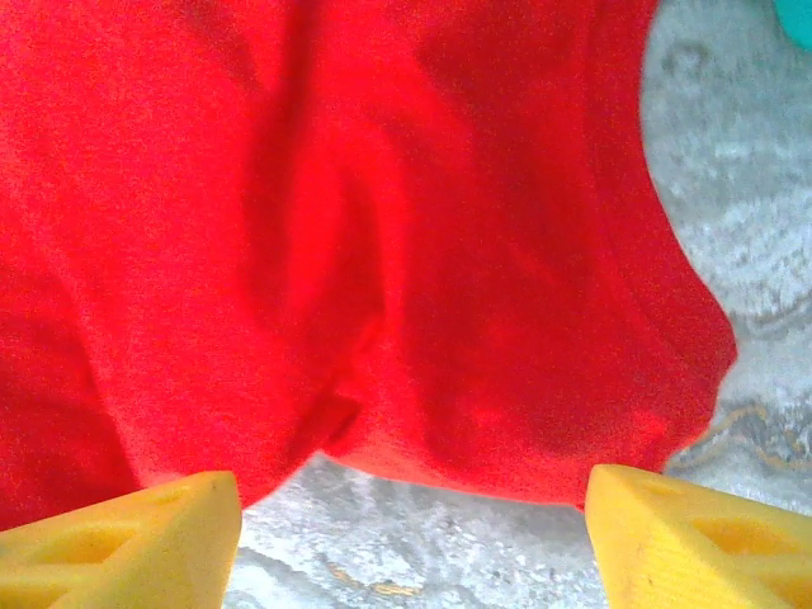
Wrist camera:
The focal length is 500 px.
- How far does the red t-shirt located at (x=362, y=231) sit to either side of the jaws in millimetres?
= left: 15
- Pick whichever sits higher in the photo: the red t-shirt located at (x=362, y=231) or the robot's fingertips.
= the red t-shirt located at (x=362, y=231)
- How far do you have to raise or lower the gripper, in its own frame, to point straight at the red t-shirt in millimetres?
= up: 27
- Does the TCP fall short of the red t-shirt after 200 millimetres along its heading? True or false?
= false
